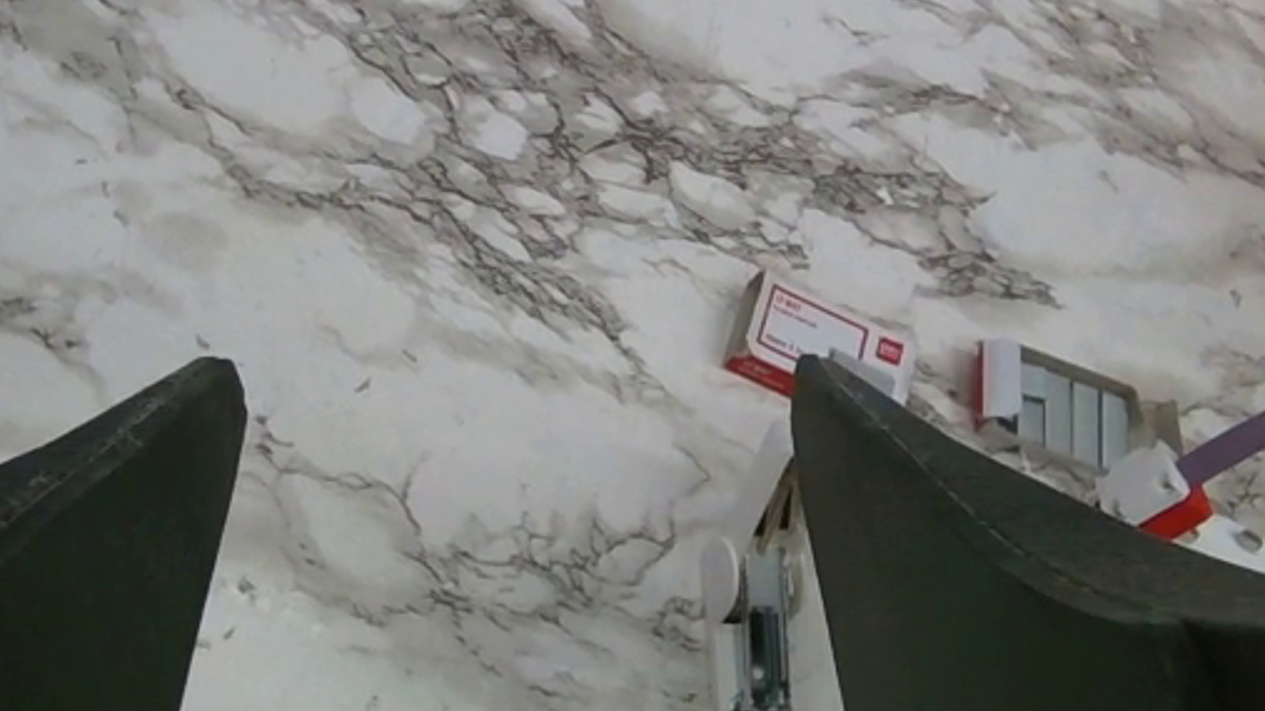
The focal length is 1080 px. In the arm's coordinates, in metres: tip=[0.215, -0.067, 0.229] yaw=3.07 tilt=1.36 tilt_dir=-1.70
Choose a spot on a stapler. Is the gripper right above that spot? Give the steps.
Stapler: pixel (754, 622)
Spot straight below the gripper: (343, 622)
Offset right in the image ≈ 0.131 m
Offset up in the image ≈ 0.002 m
Image right, in the arm's axes = (cos(yaw), sin(yaw)) = (cos(3.07), sin(3.07)) = (-0.997, 0.072)
Image up, in the arm's axes = (-sin(yaw), cos(yaw)) = (-0.072, -0.997)
Move = offset right × image right + offset up × image up = 0.131 × (-0.997, 0.072) + 0.002 × (-0.072, -0.997) = (-0.131, 0.007) m
Target = tip + move = (0.215, -0.067) + (-0.131, 0.007) = (0.084, -0.060) m
Length of the move = √((-0.131)² + 0.007²) = 0.131 m
Lined up (within 0.02 m)? 0.131 ≥ 0.02, so no
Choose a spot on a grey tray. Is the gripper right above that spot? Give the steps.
Grey tray: pixel (1079, 407)
Spot straight below the gripper: (343, 622)
Offset right in the image ≈ 0.290 m
Offset up in the image ≈ 0.093 m
Image right, in the arm's axes = (cos(yaw), sin(yaw)) = (cos(3.07), sin(3.07)) = (-0.997, 0.072)
Image up, in the arm's axes = (-sin(yaw), cos(yaw)) = (-0.072, -0.997)
Move = offset right × image right + offset up × image up = 0.290 × (-0.997, 0.072) + 0.093 × (-0.072, -0.997) = (-0.296, -0.072) m
Target = tip + move = (0.215, -0.067) + (-0.296, -0.072) = (-0.081, -0.139) m
Length of the move = √((-0.296)² + (-0.072)²) = 0.305 m
Lined up (within 0.02 m)? 0.305 ≥ 0.02, so no
